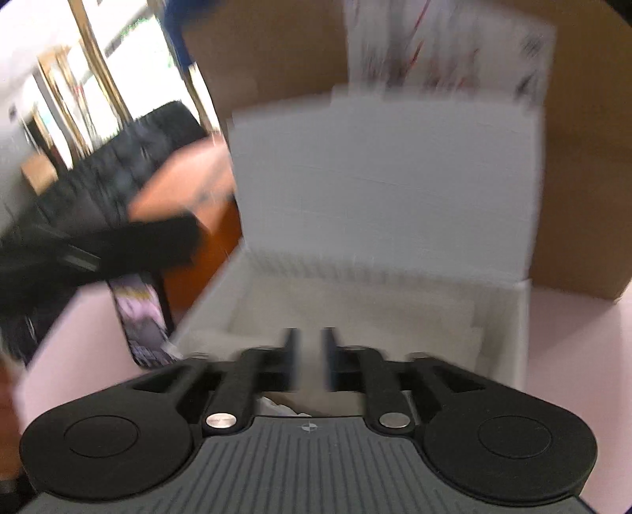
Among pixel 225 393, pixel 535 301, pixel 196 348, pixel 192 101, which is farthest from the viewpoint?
pixel 192 101

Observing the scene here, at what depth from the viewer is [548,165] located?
0.15 meters

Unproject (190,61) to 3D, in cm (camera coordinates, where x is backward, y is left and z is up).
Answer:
(-23.8, 12.1, 21.3)

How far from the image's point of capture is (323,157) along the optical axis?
0.19 metres

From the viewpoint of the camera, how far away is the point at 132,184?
1.57 m

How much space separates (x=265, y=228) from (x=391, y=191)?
108mm

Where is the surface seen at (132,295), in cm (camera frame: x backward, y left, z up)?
(-28.5, 19.3, -3.3)

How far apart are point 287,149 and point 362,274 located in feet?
0.35

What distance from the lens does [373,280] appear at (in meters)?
0.21

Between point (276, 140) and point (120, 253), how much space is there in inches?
5.28

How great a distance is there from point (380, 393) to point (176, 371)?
0.06 meters

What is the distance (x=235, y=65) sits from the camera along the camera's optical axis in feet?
0.69

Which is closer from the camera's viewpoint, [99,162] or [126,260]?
[126,260]

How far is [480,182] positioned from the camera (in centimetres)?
14.9

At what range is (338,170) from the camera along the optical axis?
19.0 centimetres

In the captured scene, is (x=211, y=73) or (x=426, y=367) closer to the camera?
(x=426, y=367)

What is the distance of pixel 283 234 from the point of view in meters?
0.23

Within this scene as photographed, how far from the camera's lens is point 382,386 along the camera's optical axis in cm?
7.0

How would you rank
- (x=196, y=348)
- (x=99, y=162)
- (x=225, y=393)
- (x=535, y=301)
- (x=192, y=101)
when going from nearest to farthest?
(x=225, y=393), (x=196, y=348), (x=535, y=301), (x=99, y=162), (x=192, y=101)

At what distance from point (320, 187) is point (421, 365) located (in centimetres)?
15.1

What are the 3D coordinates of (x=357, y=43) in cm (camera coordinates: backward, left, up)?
(-16.0, -3.5, 15.3)

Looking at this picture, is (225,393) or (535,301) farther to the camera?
(535,301)
